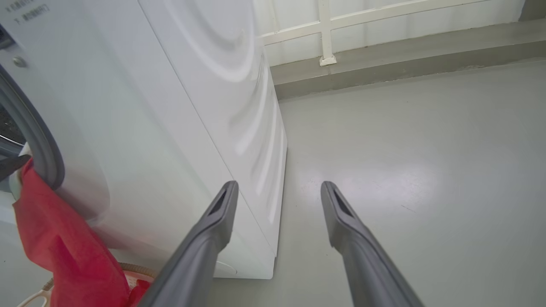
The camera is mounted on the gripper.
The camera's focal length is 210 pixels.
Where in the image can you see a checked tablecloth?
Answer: Not in this picture
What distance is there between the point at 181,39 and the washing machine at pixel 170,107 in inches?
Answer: 2.9
